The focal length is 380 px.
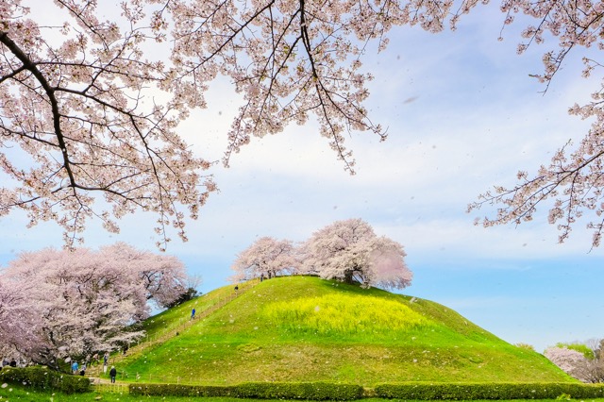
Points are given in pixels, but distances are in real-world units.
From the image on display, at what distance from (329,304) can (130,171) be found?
2708 centimetres

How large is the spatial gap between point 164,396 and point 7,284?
38.4 ft

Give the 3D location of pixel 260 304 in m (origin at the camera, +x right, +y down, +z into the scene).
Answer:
(-3.65, 9.19, 33.62)

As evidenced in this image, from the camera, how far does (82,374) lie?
76.9ft

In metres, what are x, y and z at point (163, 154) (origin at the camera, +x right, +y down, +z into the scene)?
(-2.71, -0.92, 7.41)

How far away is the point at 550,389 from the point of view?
20750mm

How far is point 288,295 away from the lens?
116 ft

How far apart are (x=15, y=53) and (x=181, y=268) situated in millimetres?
47564

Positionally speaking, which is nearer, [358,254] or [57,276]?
[57,276]

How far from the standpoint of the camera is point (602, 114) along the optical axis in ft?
23.9

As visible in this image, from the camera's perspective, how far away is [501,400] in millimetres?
19781

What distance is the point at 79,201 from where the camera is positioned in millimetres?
8477

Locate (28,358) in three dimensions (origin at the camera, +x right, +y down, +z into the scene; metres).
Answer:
(-17.77, 10.22, 24.58)

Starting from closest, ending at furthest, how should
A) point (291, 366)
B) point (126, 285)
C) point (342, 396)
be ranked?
1. point (342, 396)
2. point (291, 366)
3. point (126, 285)

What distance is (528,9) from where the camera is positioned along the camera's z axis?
672cm

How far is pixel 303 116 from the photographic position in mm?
6930

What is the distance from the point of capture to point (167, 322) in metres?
38.1

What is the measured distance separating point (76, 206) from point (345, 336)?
22.8 m

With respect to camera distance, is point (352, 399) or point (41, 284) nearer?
point (352, 399)

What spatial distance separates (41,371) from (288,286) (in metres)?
22.3

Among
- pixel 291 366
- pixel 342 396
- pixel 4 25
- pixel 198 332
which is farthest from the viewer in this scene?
pixel 198 332

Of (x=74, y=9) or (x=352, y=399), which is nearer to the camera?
(x=74, y=9)

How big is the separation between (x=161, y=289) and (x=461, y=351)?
35894 mm
